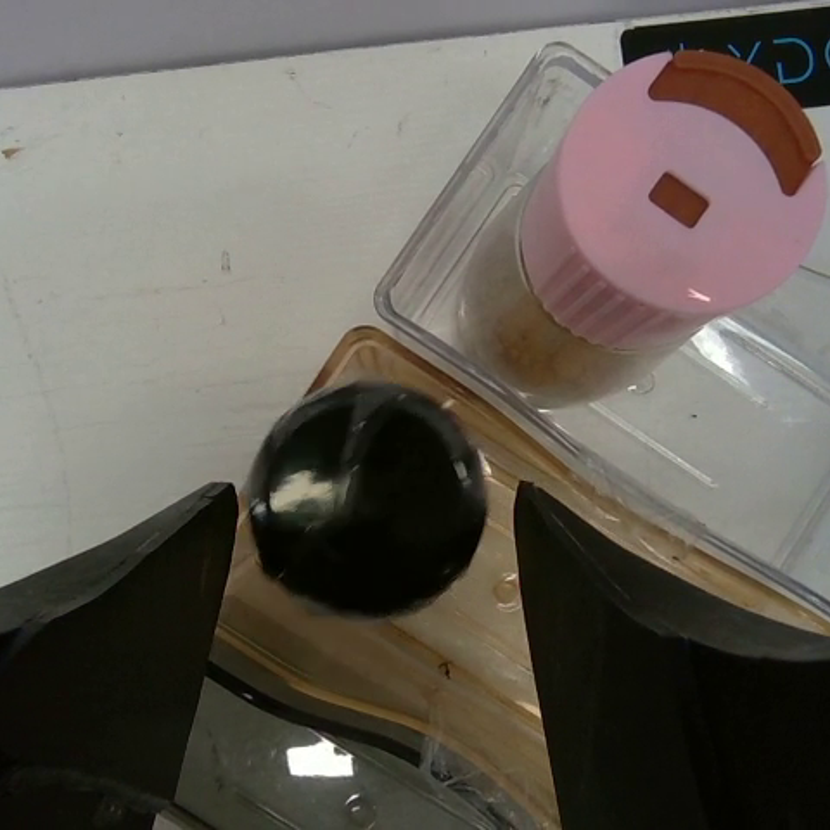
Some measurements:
Measured side to side, is the black-capped bottle at (363, 498) larger than 10 centimetres?
Answer:
no
Need the farther of the tray at (765, 415) and the black-capped bottle at (363, 498) from the camera. Tell me briefly.
Answer:
The tray is the more distant one.
How far is it from the tray at (765, 415) over to the black-capped bottle at (363, 498)? Tell me briefly.
Answer:
My estimate is 17 centimetres.
